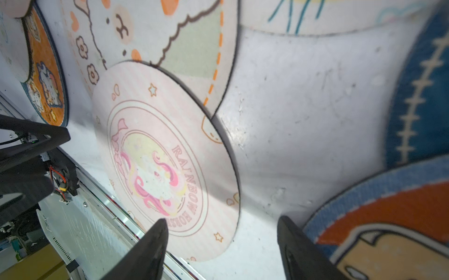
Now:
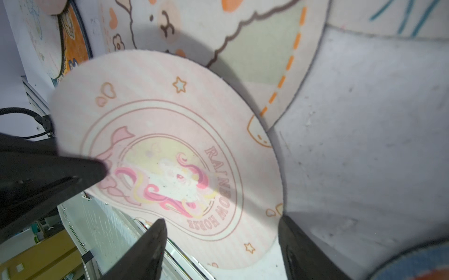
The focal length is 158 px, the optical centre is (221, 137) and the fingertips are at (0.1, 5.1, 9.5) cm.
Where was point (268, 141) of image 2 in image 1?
[218, 137]
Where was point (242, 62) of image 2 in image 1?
[184, 59]
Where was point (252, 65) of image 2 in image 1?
[192, 61]
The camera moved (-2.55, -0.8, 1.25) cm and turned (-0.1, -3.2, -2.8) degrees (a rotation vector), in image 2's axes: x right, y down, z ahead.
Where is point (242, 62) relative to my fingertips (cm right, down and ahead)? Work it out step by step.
Match in image 1: (184, 59)
Lens distortion: small
With the camera's turn undone = (184, 59) rotated by (0.1, 3.2, 2.8) degrees = (197, 58)
Parallax in x = 197 - 242 = -45 px
Pixels from centre = 197 - 221 = -24 px
Depth = (focal length × move right - pixels from centre × move ahead) / parallax = (158 × (-2.55) - (-24) × 1.25) / (-45) = (-402.9 - (-30)) / (-45) = -372.9 / (-45) = 8.3 cm
Right of the camera ≈ 1.1 cm
Down from the camera ≈ -3.7 cm
From the fingertips = (right, down, depth) - fingertips = (1.1, -3.7, 8.3) - (0.1, 5.1, 9.5) = (1.0, -8.8, -1.2) cm
Is that point where the fingertips would close? no
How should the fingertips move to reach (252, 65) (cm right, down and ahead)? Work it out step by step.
Match in image 1: (192, 61)
Lens distortion: small
With the camera's turn undone = (192, 61) rotated by (0.1, 3.2, 2.8) degrees = (205, 60)
Parallax in x = 205 - 252 = -47 px
Pixels from centre = 205 - 221 = -16 px
Depth = (focal length × move right - pixels from centre × move ahead) / parallax = (158 × (-2.55) - (-16) × 1.25) / (-47) = (-402.9 - (-20)) / (-47) = -382.9 / (-47) = 8.1 cm
Right of the camera ≈ 1.6 cm
Down from the camera ≈ -3.5 cm
From the fingertips = (right, down, depth) - fingertips = (1.6, -3.5, 8.1) - (0.1, 5.1, 9.5) = (1.5, -8.6, -1.4) cm
Is that point where the fingertips would close? no
